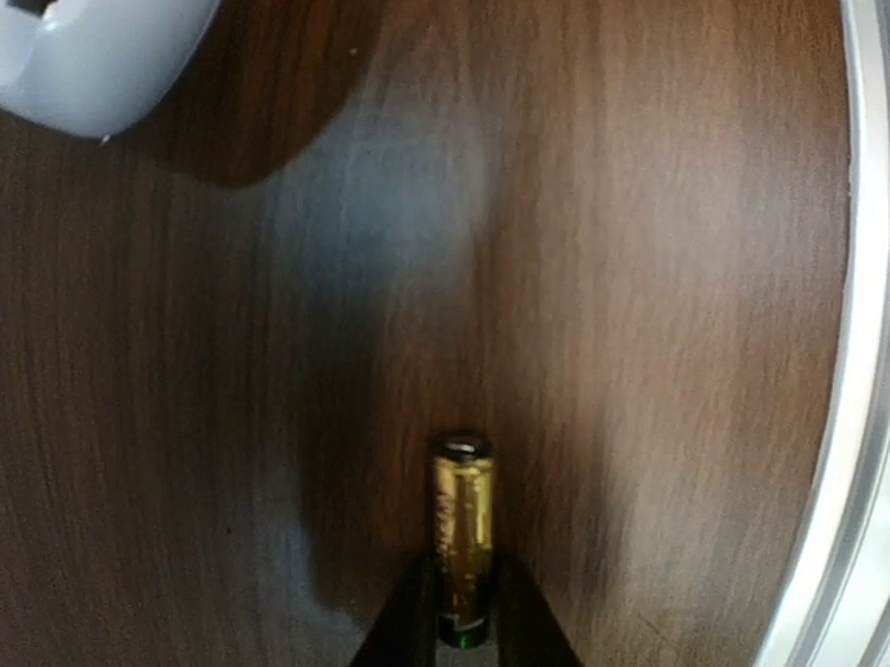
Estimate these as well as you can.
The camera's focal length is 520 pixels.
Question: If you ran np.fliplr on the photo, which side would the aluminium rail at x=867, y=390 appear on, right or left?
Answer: Left

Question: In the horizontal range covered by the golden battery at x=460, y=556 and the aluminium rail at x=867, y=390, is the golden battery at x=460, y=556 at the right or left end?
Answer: Left

